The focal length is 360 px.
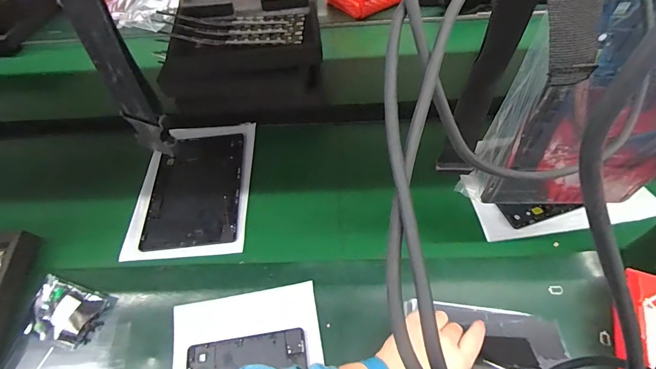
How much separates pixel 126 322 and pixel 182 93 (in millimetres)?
433

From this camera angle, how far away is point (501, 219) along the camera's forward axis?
563mm

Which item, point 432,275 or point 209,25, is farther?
point 209,25

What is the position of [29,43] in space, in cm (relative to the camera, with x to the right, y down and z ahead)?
(-86.3, -40.7, 103.2)

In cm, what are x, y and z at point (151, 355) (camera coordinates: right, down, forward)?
(-23.6, 22.9, 47.8)

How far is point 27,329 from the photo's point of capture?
49.5 cm

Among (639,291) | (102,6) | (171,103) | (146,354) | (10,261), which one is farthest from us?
(171,103)

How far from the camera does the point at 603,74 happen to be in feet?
0.857

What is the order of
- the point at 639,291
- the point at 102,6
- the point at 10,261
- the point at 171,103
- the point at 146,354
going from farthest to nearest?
the point at 171,103 > the point at 10,261 > the point at 146,354 > the point at 639,291 > the point at 102,6

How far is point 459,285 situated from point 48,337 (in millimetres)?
564

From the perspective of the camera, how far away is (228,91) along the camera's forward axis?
72.4 centimetres

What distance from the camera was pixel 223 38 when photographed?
0.728m

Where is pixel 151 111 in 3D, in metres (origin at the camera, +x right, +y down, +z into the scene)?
(-0.131, -0.055, 0.266)

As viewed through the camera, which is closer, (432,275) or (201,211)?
(432,275)

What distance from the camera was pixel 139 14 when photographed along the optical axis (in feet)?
3.135

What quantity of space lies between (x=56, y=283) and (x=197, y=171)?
0.860 feet

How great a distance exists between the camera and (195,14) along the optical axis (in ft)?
2.530

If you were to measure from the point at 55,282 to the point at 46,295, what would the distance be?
0.021 metres

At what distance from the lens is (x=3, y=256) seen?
21.09 inches

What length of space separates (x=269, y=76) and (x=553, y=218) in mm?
571

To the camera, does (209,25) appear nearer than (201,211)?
No

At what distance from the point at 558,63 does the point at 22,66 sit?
1334 millimetres

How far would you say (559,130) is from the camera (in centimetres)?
30.9
